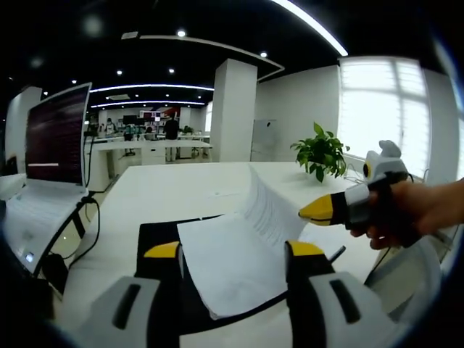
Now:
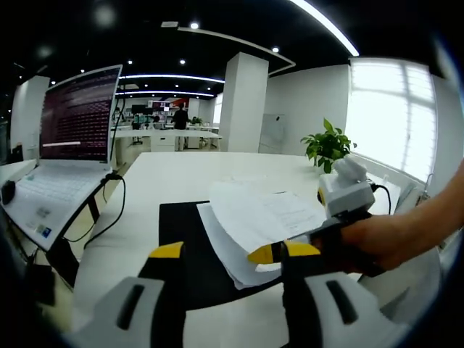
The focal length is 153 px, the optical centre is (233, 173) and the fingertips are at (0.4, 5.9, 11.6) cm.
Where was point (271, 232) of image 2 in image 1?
[254, 254]
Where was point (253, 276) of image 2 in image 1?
[233, 305]
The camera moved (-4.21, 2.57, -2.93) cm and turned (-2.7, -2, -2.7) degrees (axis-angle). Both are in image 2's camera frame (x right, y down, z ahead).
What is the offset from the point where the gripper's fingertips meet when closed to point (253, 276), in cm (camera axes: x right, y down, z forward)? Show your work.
In image 1: (233, 305)
Lens distortion: too large to triangulate
Estimated depth ≈ 22.1 cm
Right of the camera ≈ 3.5 cm
Down from the camera ≈ 18.0 cm
Offset = (right, down, depth) - fingertips = (3.5, 18.0, 22.1) - (0.4, 5.9, 11.6) = (3.1, 12.1, 10.5) cm
Between the fingers? no
